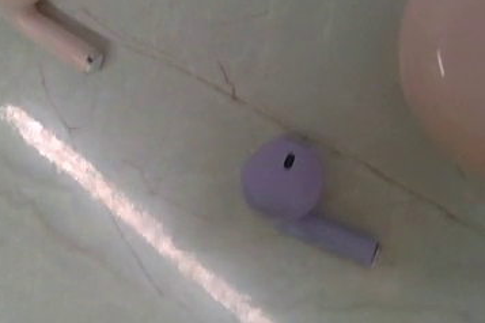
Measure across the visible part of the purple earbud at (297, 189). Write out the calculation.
True span ≈ 3.2 cm
Endpoints: (252, 155), (378, 252)
Apparent span = √((378 - 252)² + (252 - 155)²) = 159 px
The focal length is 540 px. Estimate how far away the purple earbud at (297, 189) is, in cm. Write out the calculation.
Distance from the camera = focal length · true span / apparent span = 540 · 3.2 / 159 = 10.9 cm
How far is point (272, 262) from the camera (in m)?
0.12
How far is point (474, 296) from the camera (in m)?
0.11
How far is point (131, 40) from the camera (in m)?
0.11
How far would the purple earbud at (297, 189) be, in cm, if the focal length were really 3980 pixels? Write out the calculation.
Distance from the camera = focal length · true span / apparent span = 3980 · 3.2 / 159 = 80.1 cm
